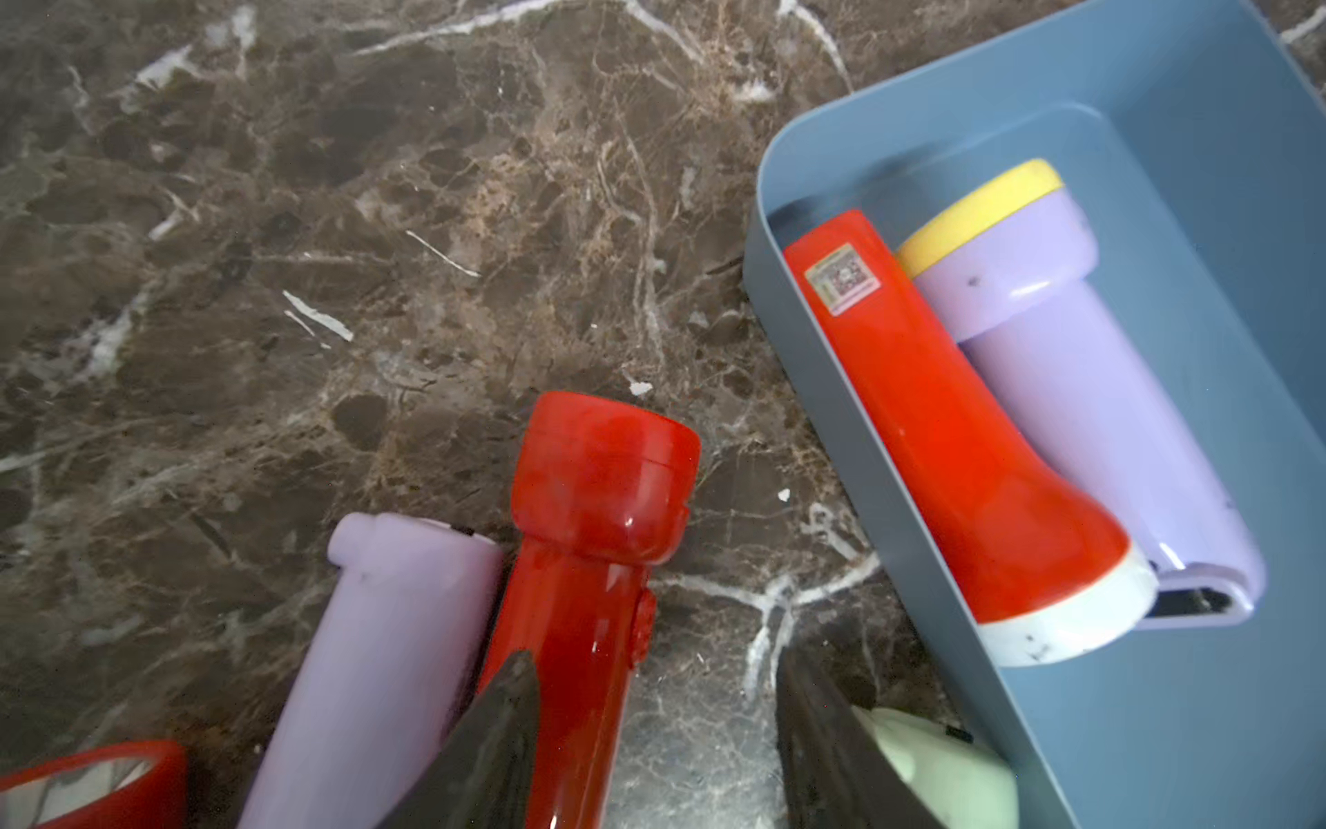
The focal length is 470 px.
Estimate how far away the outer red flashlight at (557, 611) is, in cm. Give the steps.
Real size ≈ 3.5 cm
Edge pixels: (503, 599), (650, 633)
Apparent size = √((650 - 503)² + (633 - 599)²) = 151 px
Distance = focal length × real size / apparent size = 470 × 3.5 / 151 = 10.9 cm
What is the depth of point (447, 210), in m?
0.16
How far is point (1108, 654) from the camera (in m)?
0.15
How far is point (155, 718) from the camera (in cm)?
12.4
